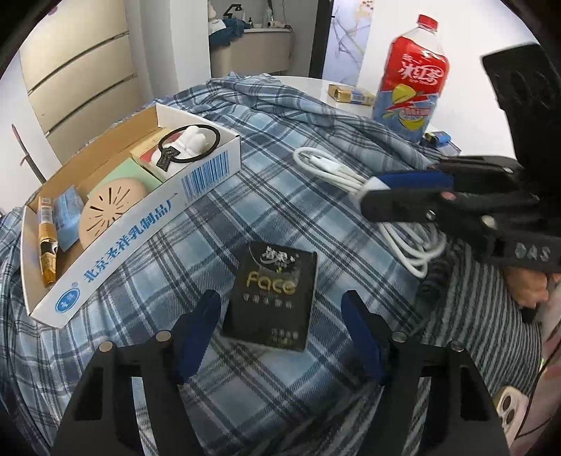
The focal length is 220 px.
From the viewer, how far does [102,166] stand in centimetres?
20.3

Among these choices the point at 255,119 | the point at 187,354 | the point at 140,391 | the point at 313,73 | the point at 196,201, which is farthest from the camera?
the point at 313,73

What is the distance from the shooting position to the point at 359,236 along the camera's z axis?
0.169m

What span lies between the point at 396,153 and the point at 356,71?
178.4cm

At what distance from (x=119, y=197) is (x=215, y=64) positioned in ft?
4.707

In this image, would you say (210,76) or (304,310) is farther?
(210,76)

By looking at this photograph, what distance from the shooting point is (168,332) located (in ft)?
0.237

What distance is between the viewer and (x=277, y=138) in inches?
9.46

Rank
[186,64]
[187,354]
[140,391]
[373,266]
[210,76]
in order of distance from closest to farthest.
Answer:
[187,354]
[140,391]
[373,266]
[186,64]
[210,76]

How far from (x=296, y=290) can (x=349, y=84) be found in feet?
6.556

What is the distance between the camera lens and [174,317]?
125 mm

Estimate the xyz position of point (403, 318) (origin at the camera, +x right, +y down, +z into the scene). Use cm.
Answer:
(9.0, 6.0, 13.1)

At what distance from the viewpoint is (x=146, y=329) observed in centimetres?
11.8

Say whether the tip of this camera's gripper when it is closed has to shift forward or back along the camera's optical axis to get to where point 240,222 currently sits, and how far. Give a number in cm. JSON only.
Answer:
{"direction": "forward", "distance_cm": 4.0}

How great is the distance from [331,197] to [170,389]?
0.602ft

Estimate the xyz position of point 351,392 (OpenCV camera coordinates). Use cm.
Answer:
(4.4, 9.7, 10.4)

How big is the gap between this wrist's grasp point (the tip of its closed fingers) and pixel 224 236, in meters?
0.063

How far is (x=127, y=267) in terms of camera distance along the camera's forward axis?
141 millimetres

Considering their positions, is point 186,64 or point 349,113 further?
point 186,64

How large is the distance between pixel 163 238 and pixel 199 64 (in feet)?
4.337

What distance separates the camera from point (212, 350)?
4.58 inches

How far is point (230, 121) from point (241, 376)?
0.288 m

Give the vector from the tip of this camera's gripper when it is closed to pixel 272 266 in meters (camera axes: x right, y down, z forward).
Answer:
(-0.004, -0.017, -0.003)

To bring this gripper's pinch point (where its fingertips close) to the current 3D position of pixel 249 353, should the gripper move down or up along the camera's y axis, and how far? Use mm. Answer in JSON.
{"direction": "down", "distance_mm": 37}

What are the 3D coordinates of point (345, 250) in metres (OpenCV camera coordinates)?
(0.050, 0.010, 0.161)

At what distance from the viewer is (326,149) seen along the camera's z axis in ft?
0.733

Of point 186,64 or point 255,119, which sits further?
point 186,64
